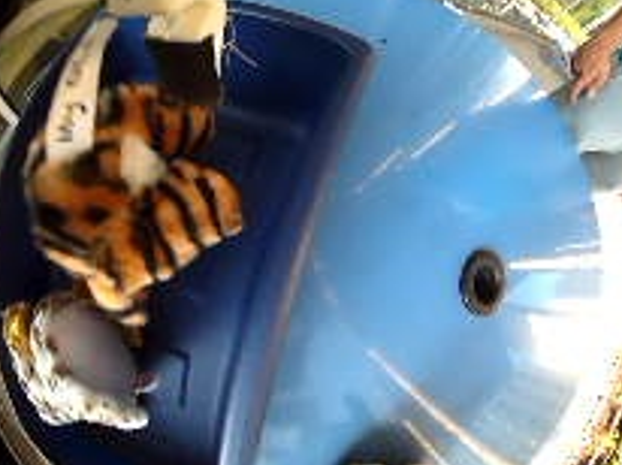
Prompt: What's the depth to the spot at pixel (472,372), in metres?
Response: 0.181 m

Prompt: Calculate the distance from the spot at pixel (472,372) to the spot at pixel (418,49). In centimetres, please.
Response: 42.6 cm

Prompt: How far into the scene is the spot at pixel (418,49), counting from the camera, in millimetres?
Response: 243 mm

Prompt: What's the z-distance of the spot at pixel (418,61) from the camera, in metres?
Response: 0.237 m

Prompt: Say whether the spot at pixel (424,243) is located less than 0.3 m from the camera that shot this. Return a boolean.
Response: true

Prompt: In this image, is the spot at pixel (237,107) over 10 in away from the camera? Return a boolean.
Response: false

